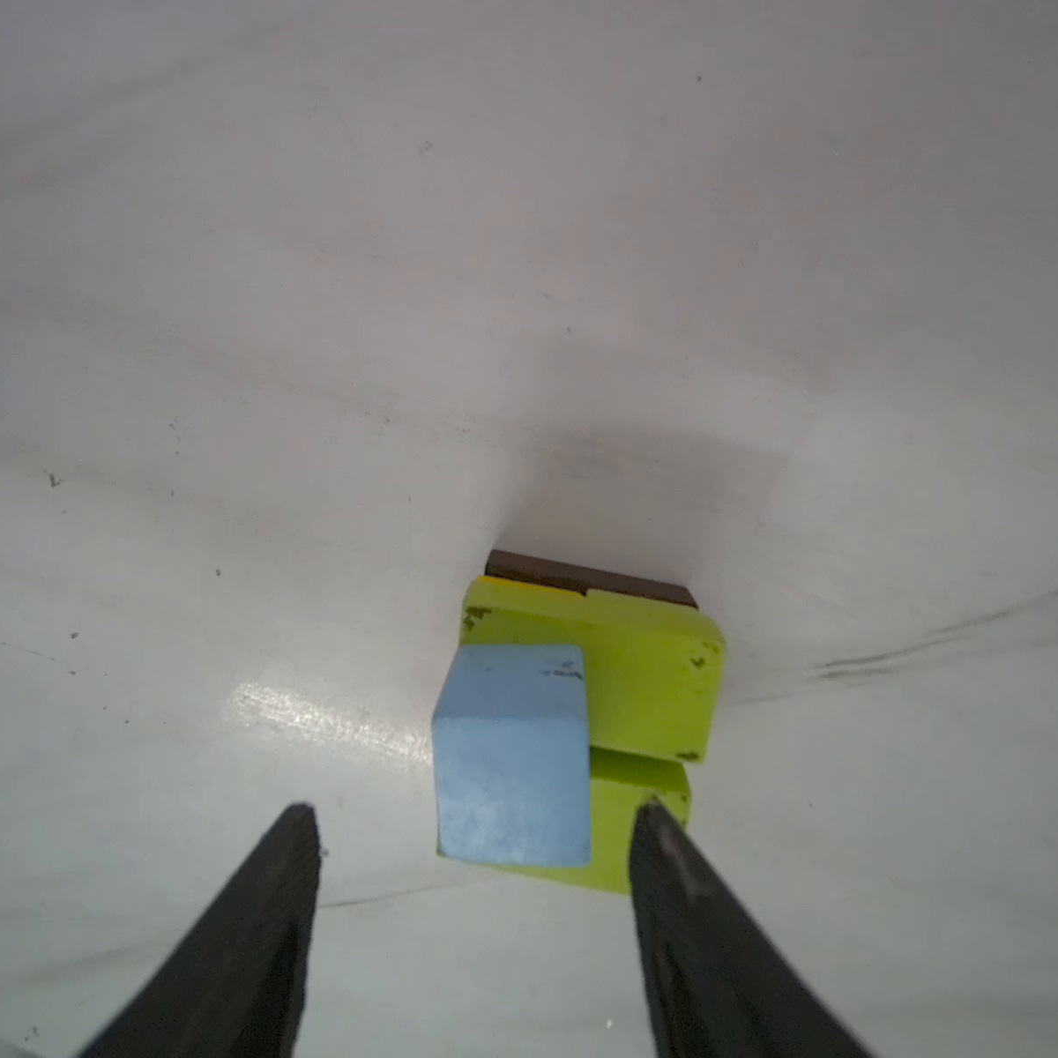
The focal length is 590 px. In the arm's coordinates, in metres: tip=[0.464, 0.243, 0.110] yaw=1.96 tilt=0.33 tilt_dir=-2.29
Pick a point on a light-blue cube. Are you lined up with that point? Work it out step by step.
Light-blue cube: at (511, 743)
Going straight down, the gripper lands at: (478, 771)
Offset right in the picture ≈ 0.007 m
Offset up in the picture ≈ 0.006 m
Picture right, in the arm's axes = (cos(yaw), sin(yaw)) = (cos(1.96), sin(1.96)) = (-0.379, 0.925)
Picture up, in the arm's axes = (-sin(yaw), cos(yaw)) = (-0.925, -0.379)
Move = offset right * picture right + offset up * picture up = 0.007 * (-0.379, 0.925) + 0.006 * (-0.925, -0.379) = (-0.008, 0.004) m
New position = tip + move = (0.464, 0.243) + (-0.008, 0.004) = (0.456, 0.247) m
Length of the move = sqrt((-0.008)^2 + 0.004^2) = 0.009 m
Lined up (within 0.02 m)? 0.009 < 0.02, so yes
